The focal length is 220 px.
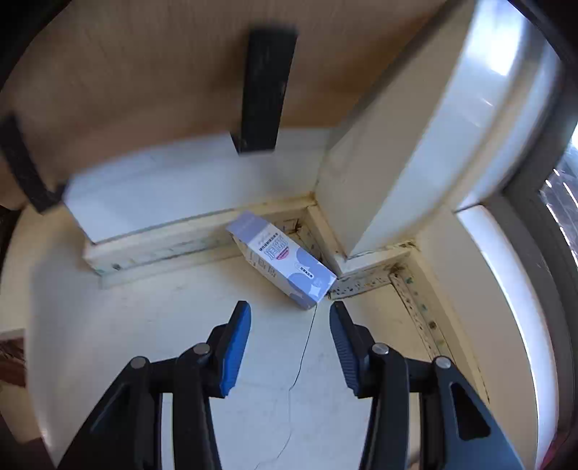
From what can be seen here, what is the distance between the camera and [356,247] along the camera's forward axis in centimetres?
22.1

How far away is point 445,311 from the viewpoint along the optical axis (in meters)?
0.23

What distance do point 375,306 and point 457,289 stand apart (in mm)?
110

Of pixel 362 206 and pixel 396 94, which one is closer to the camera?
pixel 396 94

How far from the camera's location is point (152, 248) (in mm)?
211

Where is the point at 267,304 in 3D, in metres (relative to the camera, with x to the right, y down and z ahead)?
(-0.023, 0.058, 0.223)

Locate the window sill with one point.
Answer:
(506, 289)

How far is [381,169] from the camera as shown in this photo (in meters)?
0.17

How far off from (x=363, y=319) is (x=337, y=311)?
0.14 m

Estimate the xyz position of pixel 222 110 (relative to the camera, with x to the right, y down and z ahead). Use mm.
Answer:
(-40, -83, 110)

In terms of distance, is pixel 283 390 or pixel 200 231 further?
pixel 200 231

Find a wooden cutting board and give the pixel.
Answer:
[145,72]

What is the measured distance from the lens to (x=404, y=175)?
0.491ft

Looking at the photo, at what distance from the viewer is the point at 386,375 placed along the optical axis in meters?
0.06

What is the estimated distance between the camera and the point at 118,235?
0.19 metres

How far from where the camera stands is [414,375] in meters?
0.06

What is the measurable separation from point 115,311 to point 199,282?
0.11 m

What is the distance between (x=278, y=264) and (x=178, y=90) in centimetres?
15.7

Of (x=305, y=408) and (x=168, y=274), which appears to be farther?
(x=168, y=274)
